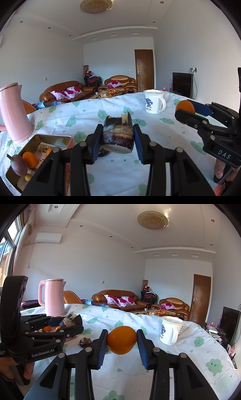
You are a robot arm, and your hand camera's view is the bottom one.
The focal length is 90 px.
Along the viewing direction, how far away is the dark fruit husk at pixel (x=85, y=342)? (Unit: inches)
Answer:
9.9 in, roughly.
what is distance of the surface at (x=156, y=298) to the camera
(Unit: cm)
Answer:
That's 414.1 cm.
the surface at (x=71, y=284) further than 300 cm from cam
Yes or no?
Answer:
No
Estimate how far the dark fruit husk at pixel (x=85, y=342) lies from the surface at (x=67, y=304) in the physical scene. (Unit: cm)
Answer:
~45.6 cm
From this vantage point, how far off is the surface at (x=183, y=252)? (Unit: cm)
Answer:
259.9 cm, roughly.
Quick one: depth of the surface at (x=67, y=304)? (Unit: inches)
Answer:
About 23.1 in.
